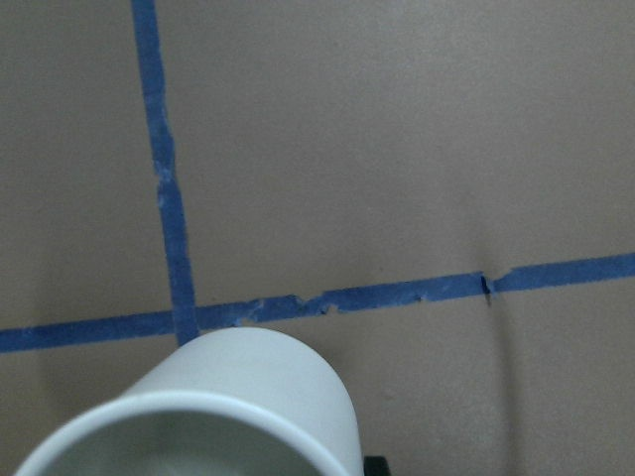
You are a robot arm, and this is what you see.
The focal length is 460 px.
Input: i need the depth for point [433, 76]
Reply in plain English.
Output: The camera is separated from point [433, 76] by 190 millimeters.
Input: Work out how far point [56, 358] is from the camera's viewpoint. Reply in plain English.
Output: Point [56, 358] is at a depth of 189 millimeters.
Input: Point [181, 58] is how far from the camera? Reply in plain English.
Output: Point [181, 58] has a depth from the camera of 190 millimeters.
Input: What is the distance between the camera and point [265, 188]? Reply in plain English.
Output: The estimated depth of point [265, 188] from the camera is 190 millimeters.
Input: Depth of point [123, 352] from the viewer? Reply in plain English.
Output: The distance between the lens and point [123, 352] is 189 millimeters.
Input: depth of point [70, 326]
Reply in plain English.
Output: Seen from the camera, point [70, 326] lies at a depth of 189 millimeters.
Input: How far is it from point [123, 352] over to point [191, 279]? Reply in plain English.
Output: In the real scene, point [123, 352] and point [191, 279] are separated by 41 millimeters, point to point.
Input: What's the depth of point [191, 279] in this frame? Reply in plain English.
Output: From where the picture was taken, point [191, 279] is about 189 millimeters away.
